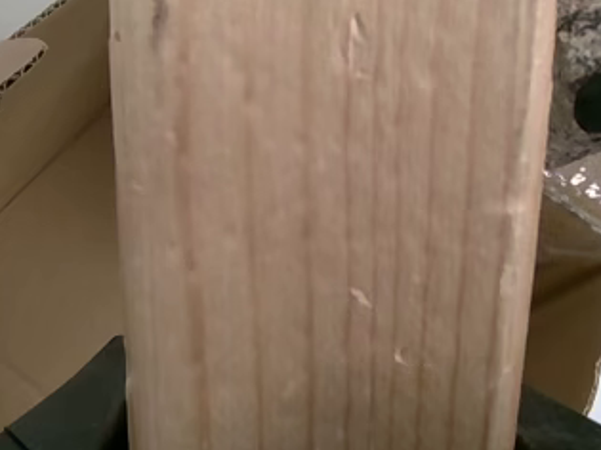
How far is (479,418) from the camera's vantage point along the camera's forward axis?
68 mm

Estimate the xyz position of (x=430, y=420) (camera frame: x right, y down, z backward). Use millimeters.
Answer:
(11, 17, -68)

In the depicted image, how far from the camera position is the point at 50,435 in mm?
70

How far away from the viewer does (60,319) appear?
0.28 m

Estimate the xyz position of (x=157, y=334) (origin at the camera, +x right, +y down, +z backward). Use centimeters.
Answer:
(-1.3, 1.0, -6.5)

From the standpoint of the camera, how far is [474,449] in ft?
0.23

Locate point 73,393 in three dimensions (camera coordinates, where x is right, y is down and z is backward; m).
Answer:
(-0.025, 0.019, -0.082)

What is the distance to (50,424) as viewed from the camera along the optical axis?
0.07 m

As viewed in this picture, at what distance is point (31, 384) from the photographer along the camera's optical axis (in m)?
0.27

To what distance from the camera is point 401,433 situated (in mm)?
68

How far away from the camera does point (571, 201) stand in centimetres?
26.4

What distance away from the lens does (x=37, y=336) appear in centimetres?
27.3
